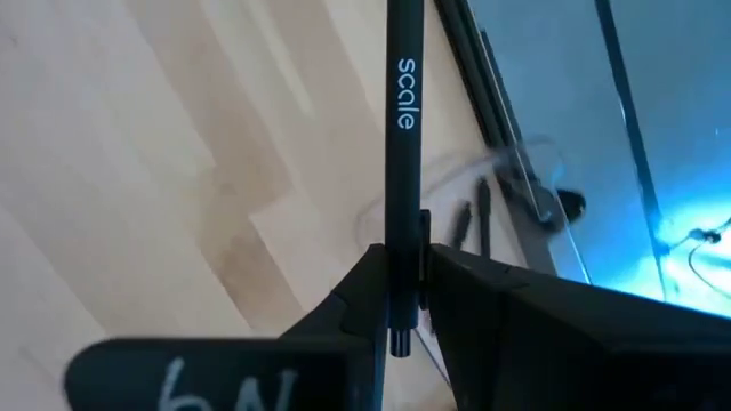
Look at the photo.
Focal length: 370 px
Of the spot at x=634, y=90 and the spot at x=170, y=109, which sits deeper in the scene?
the spot at x=634, y=90
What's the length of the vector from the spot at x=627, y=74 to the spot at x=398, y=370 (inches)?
approx. 17.4 inches
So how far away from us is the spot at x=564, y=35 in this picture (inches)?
approx. 15.6 inches
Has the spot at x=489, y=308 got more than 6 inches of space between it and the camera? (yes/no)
no
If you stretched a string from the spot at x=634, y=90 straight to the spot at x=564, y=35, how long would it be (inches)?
approx. 5.3 inches
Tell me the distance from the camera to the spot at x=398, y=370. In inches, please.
approx. 15.4 inches
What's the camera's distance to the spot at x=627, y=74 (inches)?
approx. 17.4 inches
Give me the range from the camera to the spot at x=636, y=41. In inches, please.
approx. 17.2 inches
